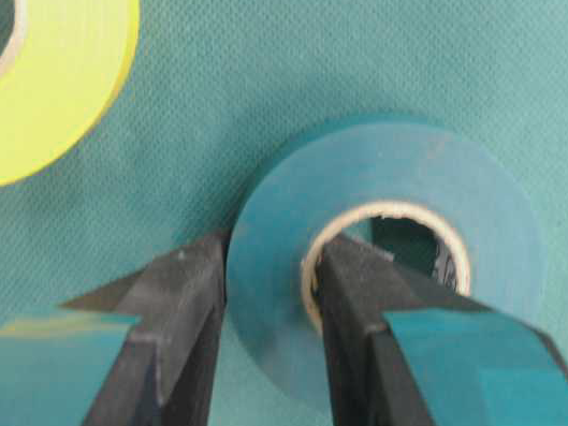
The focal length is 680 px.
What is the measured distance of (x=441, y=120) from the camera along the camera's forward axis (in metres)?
0.166

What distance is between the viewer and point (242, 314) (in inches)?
5.78

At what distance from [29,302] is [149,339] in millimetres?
90

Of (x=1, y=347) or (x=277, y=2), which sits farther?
(x=277, y=2)

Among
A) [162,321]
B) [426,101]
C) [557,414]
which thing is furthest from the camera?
[426,101]

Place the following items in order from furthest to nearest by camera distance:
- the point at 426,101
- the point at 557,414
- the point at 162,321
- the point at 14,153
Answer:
the point at 426,101 > the point at 14,153 > the point at 162,321 > the point at 557,414

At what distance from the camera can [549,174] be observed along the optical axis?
6.78 inches

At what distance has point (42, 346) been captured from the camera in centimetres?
8.7

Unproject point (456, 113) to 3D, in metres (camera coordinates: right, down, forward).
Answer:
(0.042, -0.024, 0.166)

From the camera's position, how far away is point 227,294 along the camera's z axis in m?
0.146

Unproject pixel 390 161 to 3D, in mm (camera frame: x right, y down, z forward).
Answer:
(21, -10, 136)

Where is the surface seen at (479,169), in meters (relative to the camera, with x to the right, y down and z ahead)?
(0.039, -0.009, 0.136)

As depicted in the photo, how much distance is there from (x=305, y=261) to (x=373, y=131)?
3.0cm

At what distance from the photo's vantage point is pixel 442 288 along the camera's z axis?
116 mm

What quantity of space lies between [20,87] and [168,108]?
3.4cm

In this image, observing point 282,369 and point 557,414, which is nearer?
point 557,414

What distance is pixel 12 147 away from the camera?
0.143m

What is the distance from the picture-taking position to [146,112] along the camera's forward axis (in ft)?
0.526

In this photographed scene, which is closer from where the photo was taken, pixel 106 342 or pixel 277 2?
pixel 106 342

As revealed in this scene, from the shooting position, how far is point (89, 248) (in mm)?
169

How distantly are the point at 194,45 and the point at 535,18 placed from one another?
7.9 centimetres

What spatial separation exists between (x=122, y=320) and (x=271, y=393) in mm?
91
